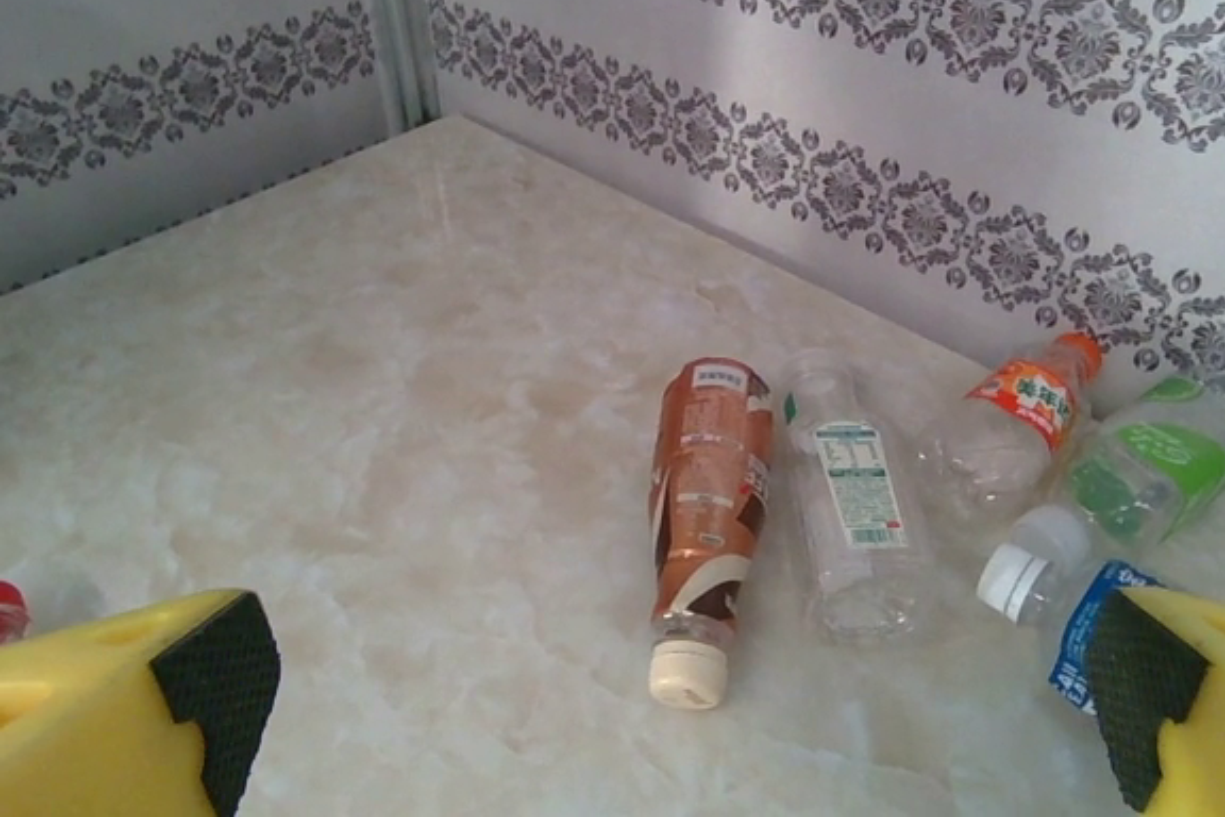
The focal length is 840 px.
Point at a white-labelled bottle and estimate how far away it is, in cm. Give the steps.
Pixel: (862, 524)
Edges: (795, 502), (913, 482)
Apparent size = sqrt((913 - 795)^2 + (502 - 482)^2) = 120 px
Real size: about 5.6 cm
Distance = focal length * real size / apparent size = 840 * 5.6 / 120 = 39.2 cm
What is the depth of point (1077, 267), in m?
0.484
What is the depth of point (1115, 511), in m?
0.391
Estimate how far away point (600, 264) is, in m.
0.608
